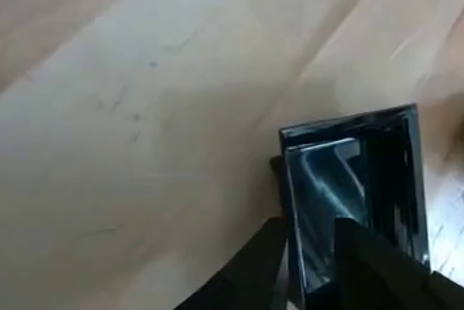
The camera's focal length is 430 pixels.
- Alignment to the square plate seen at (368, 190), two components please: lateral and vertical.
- 16 millimetres right / 4 millimetres up
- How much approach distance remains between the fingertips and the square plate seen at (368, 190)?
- 26 millimetres
